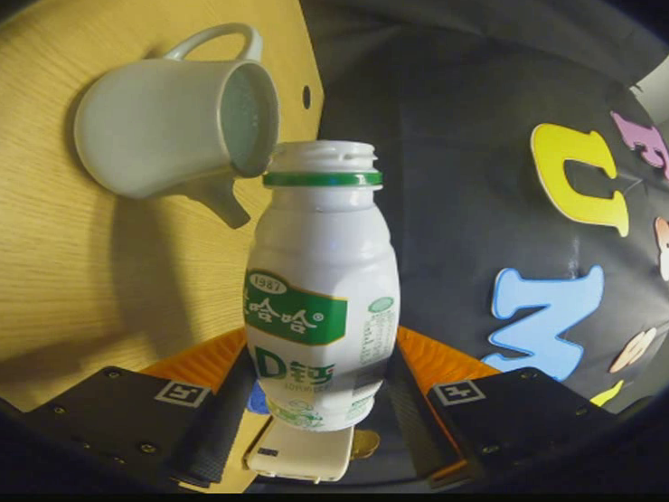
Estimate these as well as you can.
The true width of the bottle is 0.055 m.
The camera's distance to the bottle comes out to 0.082 m.
